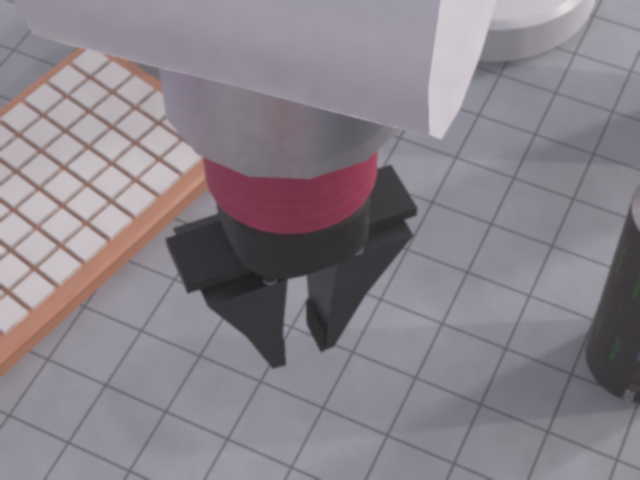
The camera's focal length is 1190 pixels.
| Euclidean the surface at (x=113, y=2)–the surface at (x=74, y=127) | 395 millimeters |
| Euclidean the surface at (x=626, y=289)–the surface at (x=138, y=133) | 297 millimeters |
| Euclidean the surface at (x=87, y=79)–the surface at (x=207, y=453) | 252 millimeters |
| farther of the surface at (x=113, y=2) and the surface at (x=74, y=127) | the surface at (x=74, y=127) |
